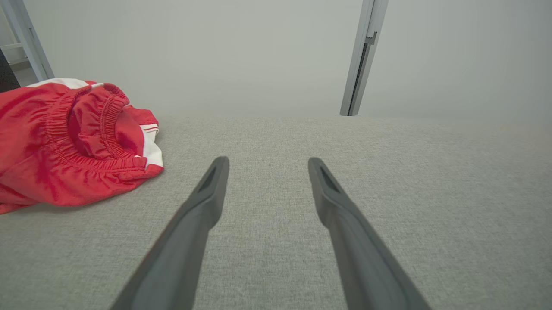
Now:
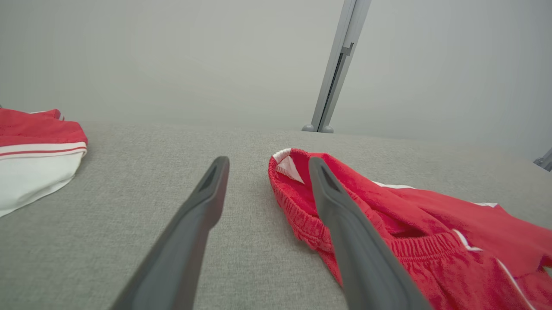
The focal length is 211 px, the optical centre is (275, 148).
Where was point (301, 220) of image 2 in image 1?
hidden
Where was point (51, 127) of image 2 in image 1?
[132, 113]
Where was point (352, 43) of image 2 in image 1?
[375, 32]
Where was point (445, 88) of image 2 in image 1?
[479, 68]
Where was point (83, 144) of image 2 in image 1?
[156, 125]
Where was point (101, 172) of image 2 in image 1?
[170, 145]
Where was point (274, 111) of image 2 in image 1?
[303, 103]
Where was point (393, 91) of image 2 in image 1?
[422, 75]
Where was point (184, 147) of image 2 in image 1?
[229, 128]
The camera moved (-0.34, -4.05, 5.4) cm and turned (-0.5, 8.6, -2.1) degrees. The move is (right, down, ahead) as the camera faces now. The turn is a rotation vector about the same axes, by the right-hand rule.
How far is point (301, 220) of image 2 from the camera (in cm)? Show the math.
Match in image 1: hidden, so can't triangulate
Depth ≈ 17.4 cm
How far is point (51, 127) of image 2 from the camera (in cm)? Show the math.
Match in image 1: (132, 113)
Lens distortion: too large to triangulate
Depth ≈ 23.9 cm
